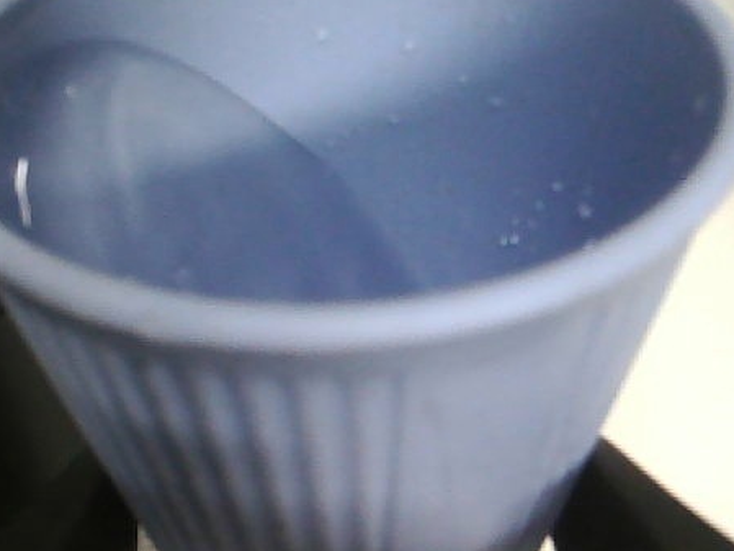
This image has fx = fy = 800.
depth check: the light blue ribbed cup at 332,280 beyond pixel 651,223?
yes
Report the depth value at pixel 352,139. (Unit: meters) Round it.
0.13 m from the camera.
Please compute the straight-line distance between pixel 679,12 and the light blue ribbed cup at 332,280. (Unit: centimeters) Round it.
Just about 7 cm.
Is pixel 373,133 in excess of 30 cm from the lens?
no
